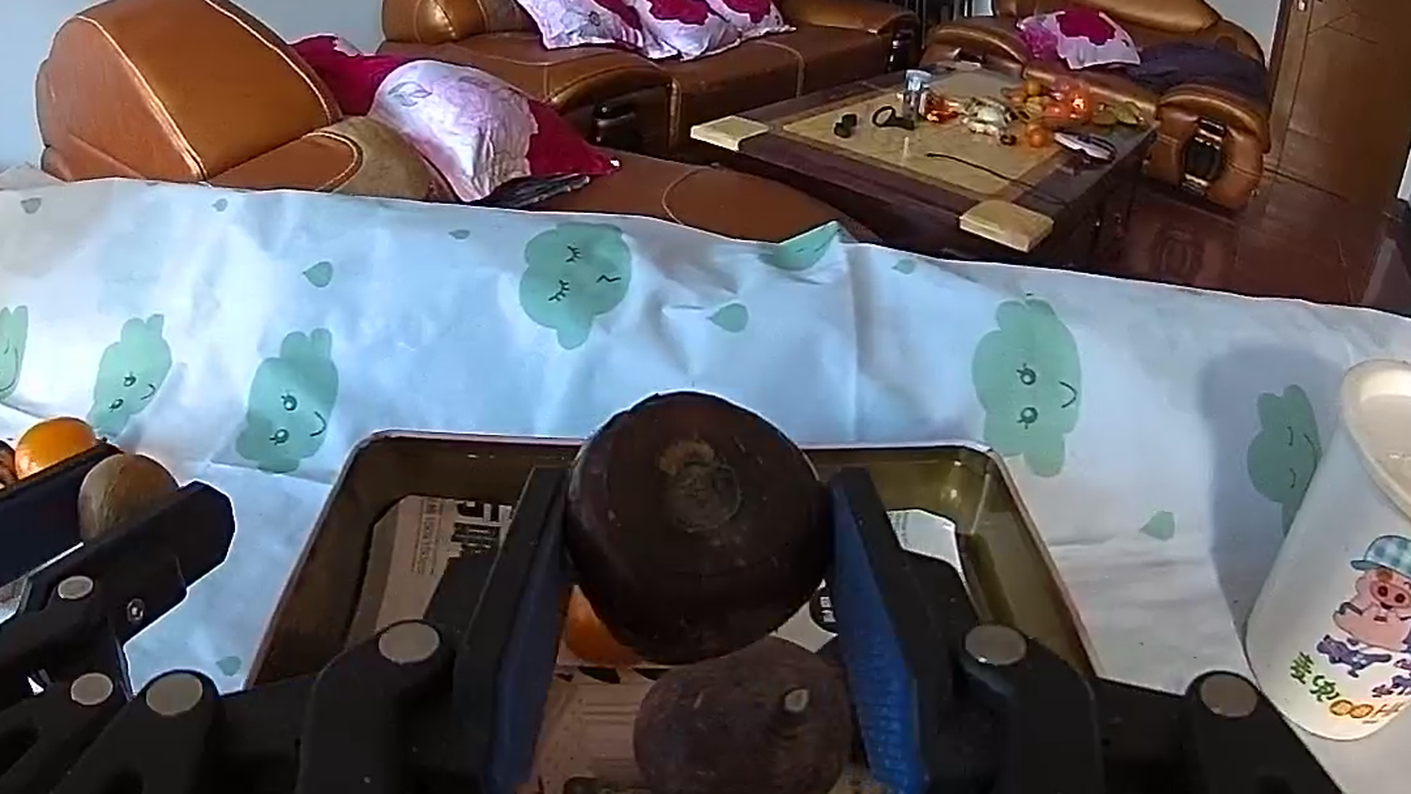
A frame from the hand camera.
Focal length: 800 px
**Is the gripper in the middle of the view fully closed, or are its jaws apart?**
Jaws apart, around an object

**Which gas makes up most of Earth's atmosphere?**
Nitrogen

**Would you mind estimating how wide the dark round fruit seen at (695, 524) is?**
approx. 3.7cm

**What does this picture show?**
A gripper holds a dark round object above a metal tray on a white cloth with green cartoon prints, with brown leather sofas and a low table in the background.

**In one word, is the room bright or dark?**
Bright

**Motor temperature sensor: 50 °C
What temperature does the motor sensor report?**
The motor temperature sensor reads 50 °C.

